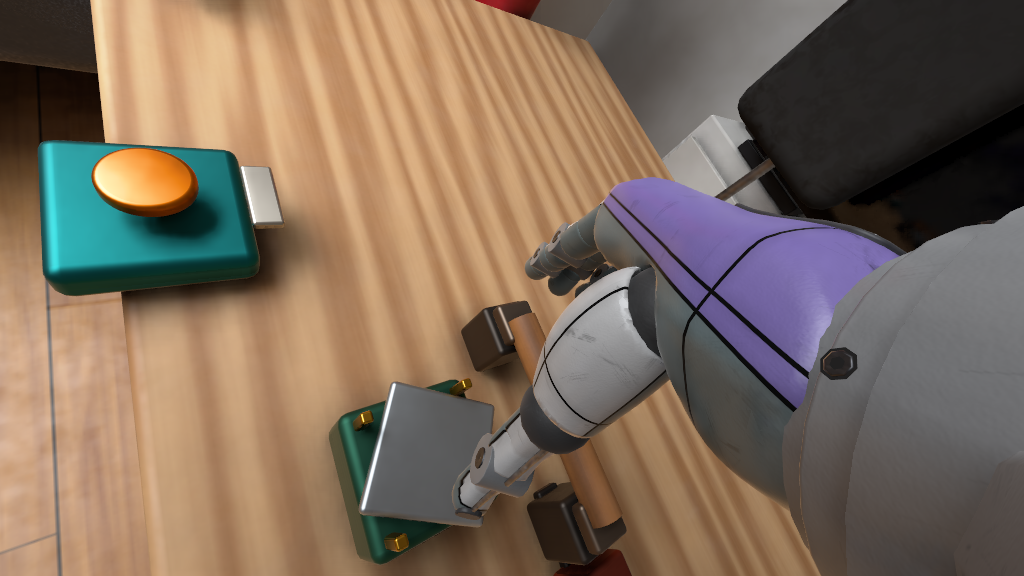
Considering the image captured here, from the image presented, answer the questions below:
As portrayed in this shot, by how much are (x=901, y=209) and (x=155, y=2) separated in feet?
4.902

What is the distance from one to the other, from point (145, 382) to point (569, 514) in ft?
1.084

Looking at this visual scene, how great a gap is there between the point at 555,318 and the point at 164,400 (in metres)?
0.374

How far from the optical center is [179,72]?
1.288 feet

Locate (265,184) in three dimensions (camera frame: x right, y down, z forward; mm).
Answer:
(-213, -89, 337)

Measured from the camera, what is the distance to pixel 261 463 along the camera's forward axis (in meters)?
0.284

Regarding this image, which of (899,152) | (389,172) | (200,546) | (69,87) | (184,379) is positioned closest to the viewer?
(200,546)

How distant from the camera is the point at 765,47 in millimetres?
1785

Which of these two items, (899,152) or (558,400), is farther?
(899,152)

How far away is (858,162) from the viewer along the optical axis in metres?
0.854

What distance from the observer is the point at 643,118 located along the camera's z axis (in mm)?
2307

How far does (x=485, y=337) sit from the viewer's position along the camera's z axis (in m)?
0.376

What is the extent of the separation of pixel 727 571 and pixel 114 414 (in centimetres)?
110.9

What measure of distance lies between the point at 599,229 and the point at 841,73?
1.106 m

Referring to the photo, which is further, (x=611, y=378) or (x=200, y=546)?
(x=200, y=546)

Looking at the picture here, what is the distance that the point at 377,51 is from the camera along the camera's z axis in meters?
0.560

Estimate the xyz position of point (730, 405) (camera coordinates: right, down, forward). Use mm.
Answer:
(34, 18, 61)

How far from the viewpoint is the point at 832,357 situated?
46 mm

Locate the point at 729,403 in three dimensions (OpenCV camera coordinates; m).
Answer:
(0.034, 0.018, 0.061)

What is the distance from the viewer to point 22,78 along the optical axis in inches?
38.64

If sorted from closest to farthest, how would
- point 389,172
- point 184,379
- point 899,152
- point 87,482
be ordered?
point 184,379 < point 389,172 < point 87,482 < point 899,152

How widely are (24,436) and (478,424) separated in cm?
97.7

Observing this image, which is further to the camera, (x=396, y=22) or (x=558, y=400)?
(x=396, y=22)
